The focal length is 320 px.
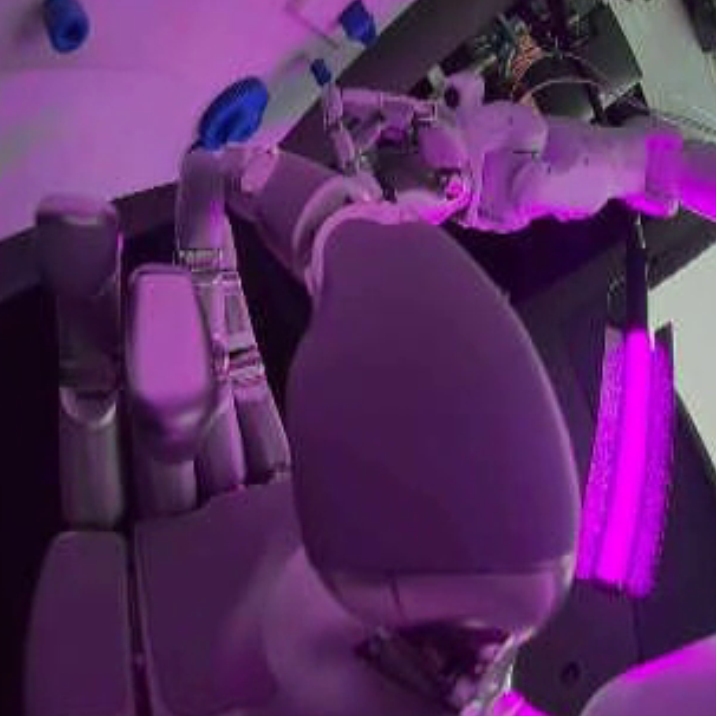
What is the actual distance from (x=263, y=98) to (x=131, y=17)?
0.464 feet

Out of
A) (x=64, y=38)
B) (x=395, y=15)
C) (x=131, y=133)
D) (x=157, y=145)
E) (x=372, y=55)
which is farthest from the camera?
(x=372, y=55)

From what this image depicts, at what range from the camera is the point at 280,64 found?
0.195 metres

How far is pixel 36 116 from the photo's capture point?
68 mm

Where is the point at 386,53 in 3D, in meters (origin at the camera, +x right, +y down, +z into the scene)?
(0.050, -0.304, 0.330)

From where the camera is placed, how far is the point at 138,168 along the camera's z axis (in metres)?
0.170

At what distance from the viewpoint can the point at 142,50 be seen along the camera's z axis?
0.299 ft

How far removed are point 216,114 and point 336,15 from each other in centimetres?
10.9

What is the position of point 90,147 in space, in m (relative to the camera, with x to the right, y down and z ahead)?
(-0.142, -0.088, 0.114)

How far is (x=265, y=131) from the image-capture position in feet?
0.960

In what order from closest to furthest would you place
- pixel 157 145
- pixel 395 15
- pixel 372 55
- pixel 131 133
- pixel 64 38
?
1. pixel 64 38
2. pixel 131 133
3. pixel 157 145
4. pixel 395 15
5. pixel 372 55

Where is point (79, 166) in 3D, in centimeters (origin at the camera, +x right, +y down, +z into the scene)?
(-15.3, -8.2, 11.7)

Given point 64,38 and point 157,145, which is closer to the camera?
point 64,38

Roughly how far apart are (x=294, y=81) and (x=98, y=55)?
20.2 cm

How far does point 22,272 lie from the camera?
0.146 m

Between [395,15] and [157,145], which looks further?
[395,15]

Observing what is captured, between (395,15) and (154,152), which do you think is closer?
(154,152)

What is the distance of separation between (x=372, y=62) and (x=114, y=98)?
0.328 metres

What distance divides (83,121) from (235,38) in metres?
0.095

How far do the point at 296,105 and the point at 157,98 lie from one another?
19.9cm

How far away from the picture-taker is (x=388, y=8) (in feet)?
0.717

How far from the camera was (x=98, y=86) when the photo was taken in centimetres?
8.6

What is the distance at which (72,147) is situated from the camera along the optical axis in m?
0.102
